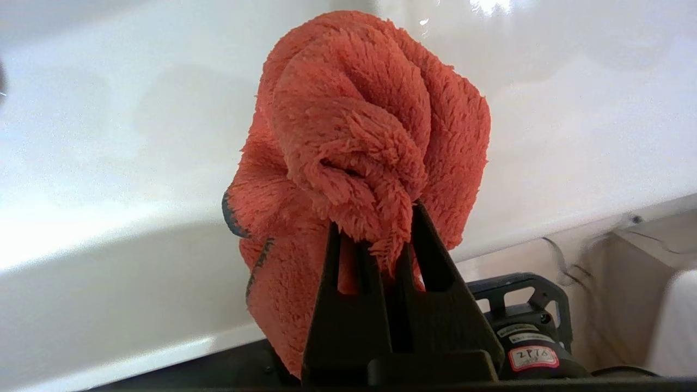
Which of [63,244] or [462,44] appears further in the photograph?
[63,244]

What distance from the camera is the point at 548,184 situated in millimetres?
265

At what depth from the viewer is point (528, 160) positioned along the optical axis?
25.6 centimetres

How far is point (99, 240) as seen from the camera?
30.8 centimetres

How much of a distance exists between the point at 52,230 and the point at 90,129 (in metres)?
0.11

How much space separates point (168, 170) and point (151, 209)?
4.2 cm

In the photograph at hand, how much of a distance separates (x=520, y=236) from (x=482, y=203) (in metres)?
0.05

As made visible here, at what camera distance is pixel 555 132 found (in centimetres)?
24.9

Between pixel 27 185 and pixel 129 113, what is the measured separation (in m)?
0.12

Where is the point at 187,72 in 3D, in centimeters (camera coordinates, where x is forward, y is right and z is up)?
(24.7, -11.8, 9.0)

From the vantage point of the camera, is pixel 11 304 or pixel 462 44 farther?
pixel 11 304

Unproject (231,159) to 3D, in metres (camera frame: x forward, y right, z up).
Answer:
(0.269, -0.093, 0.030)

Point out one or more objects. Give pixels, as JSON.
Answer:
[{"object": "towel", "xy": [360, 135]}]

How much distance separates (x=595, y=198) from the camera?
0.897 feet

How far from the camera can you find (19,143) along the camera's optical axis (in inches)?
10.95

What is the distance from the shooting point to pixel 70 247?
1.025ft

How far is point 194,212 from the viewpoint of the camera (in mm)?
290

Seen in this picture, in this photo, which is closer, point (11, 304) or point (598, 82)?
point (598, 82)
